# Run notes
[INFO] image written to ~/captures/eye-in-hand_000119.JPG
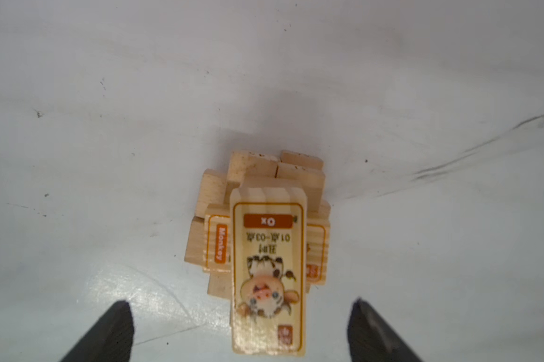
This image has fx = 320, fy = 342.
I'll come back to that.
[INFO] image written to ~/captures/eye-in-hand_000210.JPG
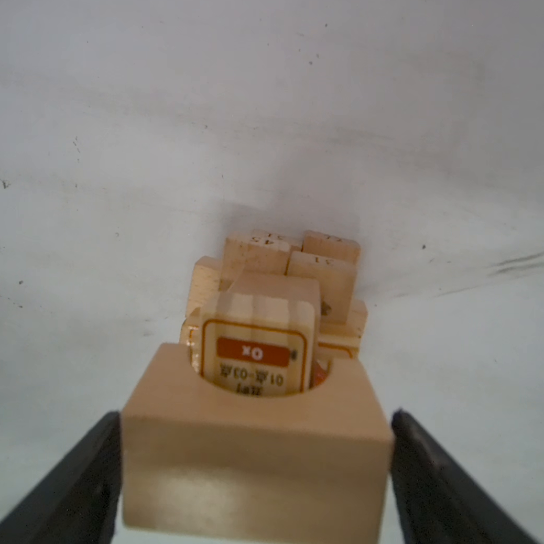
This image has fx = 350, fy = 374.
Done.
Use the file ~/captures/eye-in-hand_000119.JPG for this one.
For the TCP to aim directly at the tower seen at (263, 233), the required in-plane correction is 1 cm to the right and 0 cm up.
